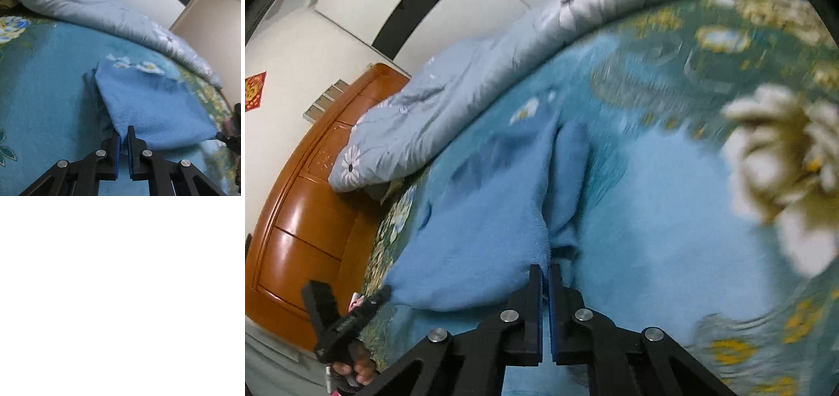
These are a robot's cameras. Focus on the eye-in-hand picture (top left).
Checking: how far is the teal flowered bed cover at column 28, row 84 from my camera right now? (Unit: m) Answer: 0.168 m
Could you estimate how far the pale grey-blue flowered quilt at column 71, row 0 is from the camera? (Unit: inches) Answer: 13.3 in
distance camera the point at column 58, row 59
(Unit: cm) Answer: 23.9 cm
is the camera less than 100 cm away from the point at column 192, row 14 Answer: no
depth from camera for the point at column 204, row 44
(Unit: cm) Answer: 216.8 cm
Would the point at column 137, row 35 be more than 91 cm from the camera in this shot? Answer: no
